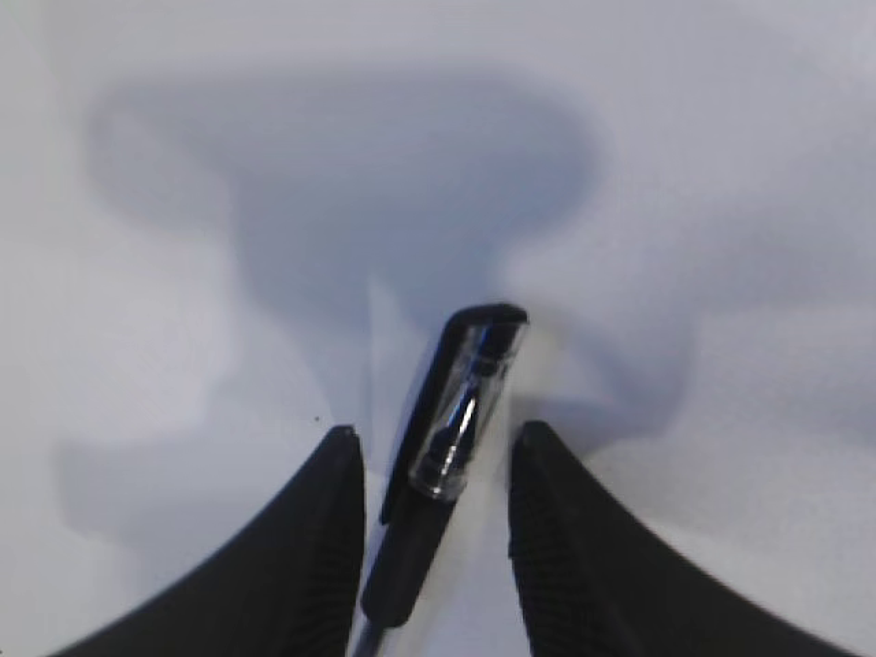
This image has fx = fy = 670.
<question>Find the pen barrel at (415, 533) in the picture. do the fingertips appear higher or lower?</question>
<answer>higher</answer>
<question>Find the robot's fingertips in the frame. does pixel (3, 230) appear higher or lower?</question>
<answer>higher</answer>
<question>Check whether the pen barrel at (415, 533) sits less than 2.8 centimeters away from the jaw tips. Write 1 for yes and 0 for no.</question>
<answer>1</answer>
